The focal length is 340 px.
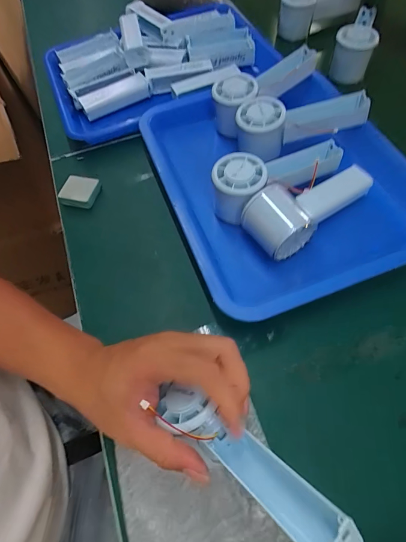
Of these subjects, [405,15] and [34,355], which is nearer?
[34,355]

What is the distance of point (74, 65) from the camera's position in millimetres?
537

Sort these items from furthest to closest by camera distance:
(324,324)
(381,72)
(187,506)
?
(381,72), (324,324), (187,506)

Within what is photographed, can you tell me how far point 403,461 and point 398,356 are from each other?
0.277 ft

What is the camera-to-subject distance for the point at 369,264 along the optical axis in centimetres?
32.1

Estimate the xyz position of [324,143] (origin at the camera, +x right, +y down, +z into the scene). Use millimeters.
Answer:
(139, -146, 388)

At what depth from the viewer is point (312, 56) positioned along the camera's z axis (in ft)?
1.464

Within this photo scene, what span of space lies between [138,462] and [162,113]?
0.413 meters

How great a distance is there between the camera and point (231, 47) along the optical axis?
0.518 metres

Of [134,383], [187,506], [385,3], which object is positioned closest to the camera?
[134,383]

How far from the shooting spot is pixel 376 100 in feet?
3.977

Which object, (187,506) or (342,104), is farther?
(342,104)

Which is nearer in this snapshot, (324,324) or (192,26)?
(324,324)

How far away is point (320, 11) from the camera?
57.1cm

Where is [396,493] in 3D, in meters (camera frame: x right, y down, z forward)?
(0.154, 0.176, 0.269)

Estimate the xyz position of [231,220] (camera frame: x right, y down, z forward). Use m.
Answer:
(0.032, -0.057, 0.383)

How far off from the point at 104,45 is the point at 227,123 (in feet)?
0.935

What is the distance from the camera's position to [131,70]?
19.97 inches

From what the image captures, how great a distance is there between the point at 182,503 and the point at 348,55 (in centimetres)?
59.7

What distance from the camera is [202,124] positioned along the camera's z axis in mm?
467

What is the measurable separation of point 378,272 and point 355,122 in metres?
0.197

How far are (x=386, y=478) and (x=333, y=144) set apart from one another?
0.332 metres

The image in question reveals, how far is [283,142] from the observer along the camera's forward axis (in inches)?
16.49
